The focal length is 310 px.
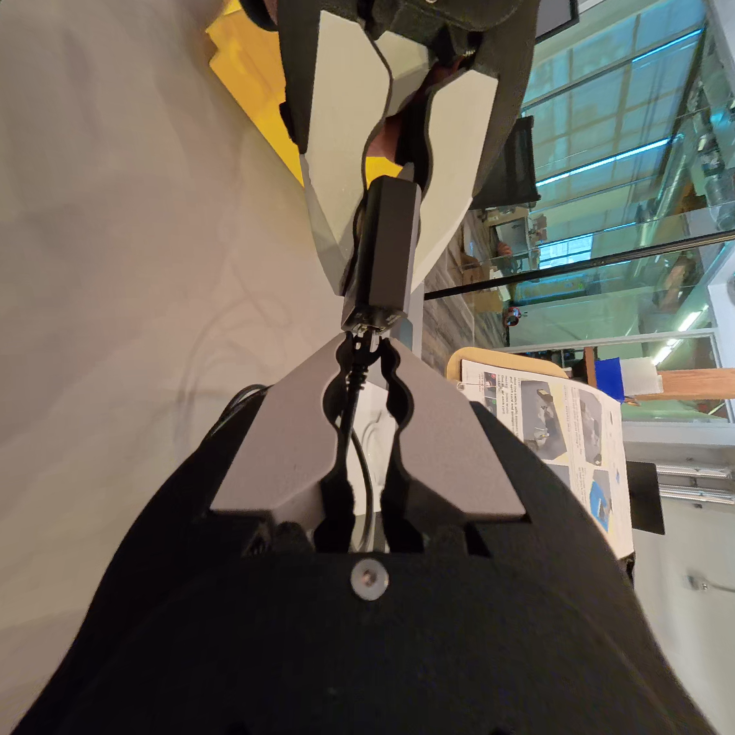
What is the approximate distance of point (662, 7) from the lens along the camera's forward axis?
135.42 inches

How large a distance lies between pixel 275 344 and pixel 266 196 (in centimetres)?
19.1

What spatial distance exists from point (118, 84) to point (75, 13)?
45mm

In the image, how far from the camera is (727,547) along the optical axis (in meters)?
3.099

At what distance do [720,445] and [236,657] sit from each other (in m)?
4.419

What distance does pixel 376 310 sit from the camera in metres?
0.113

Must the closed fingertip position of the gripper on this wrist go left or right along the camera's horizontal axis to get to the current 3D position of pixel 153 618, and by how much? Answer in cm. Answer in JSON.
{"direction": "left", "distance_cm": 3.2}

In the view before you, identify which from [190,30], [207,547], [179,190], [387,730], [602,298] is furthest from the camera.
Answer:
[602,298]

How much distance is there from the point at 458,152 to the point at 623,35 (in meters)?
6.119

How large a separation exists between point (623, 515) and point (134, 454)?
0.742 meters

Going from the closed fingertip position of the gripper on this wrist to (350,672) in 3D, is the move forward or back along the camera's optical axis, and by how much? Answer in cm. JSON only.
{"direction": "back", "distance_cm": 11.2}

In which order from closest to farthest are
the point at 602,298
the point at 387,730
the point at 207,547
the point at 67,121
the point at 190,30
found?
the point at 387,730 → the point at 207,547 → the point at 67,121 → the point at 190,30 → the point at 602,298

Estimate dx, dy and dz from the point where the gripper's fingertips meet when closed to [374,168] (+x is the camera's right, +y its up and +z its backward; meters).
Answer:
(0.012, 0.336, -0.391)

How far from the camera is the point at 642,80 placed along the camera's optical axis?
410.6cm

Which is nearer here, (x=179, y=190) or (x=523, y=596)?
(x=523, y=596)

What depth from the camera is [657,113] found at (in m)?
4.395

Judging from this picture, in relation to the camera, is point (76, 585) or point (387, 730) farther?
point (76, 585)

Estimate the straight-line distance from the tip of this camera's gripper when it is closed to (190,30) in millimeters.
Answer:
420

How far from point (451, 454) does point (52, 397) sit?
0.905ft

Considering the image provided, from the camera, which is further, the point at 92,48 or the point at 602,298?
the point at 602,298

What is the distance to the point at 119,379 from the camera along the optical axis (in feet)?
0.814

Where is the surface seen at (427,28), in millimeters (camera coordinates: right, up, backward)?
(22, 125, -114)

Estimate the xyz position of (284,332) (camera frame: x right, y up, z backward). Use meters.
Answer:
(-0.109, 0.046, -0.405)

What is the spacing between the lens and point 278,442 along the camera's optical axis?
78mm

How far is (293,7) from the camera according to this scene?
3.87 inches

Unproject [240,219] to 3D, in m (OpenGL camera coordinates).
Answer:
(-0.148, 0.172, -0.360)

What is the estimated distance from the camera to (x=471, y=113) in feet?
0.399
